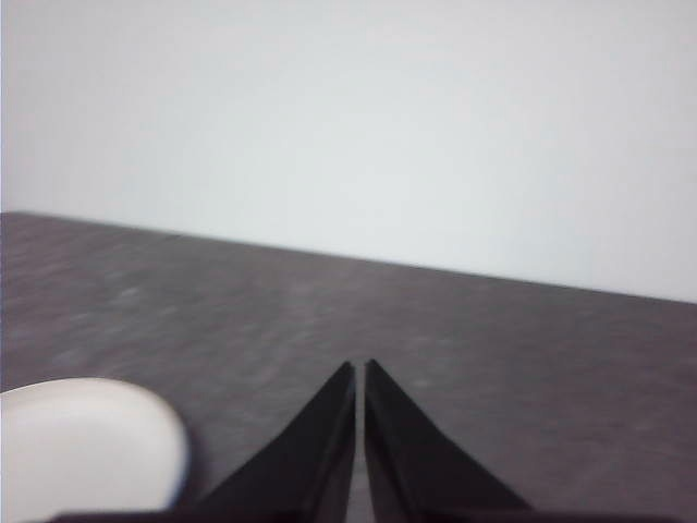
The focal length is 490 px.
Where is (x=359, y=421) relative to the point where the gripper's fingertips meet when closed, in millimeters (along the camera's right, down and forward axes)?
(2, 122, 338)

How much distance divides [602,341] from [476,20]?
16.71 inches

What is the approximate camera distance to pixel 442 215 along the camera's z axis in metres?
0.728

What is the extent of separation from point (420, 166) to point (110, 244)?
1.695 ft

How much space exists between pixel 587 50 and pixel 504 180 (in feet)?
0.600

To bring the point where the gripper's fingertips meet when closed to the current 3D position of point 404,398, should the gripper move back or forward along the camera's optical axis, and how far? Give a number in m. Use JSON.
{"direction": "back", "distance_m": 0.023}

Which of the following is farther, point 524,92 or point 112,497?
point 524,92

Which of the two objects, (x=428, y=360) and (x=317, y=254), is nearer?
(x=428, y=360)

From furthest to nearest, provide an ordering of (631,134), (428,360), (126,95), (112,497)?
(126,95) > (631,134) > (428,360) > (112,497)

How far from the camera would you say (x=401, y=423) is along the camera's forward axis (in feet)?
0.293

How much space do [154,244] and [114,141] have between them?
0.583ft

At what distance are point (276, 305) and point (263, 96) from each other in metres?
0.306

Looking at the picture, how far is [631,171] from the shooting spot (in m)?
0.644

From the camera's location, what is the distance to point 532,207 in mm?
692

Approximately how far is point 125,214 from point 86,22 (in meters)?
0.304

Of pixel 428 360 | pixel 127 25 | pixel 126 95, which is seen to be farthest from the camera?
pixel 126 95

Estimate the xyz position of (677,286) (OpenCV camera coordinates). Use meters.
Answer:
(0.448, 0.036, 0.689)

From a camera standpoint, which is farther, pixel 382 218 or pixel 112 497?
pixel 382 218

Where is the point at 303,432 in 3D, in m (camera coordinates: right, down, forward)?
(-0.009, 0.030, 0.087)

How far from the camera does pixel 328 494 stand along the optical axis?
8.2 cm

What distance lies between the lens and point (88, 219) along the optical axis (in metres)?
0.888

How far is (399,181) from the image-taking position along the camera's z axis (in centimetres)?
72.2

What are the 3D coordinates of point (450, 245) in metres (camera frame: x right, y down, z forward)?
(0.142, -0.022, 0.745)

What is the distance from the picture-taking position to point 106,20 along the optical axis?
715 millimetres

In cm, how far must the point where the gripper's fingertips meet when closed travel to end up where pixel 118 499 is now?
33.4

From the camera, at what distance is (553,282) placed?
73.2cm

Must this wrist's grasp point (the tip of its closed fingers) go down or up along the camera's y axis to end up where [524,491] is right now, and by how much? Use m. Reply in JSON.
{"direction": "down", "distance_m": 0.157}
